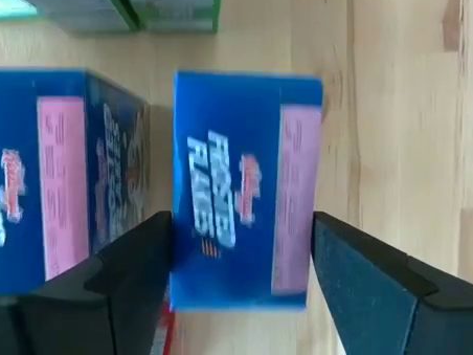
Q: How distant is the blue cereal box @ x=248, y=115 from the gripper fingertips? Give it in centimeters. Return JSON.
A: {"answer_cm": 3.7}
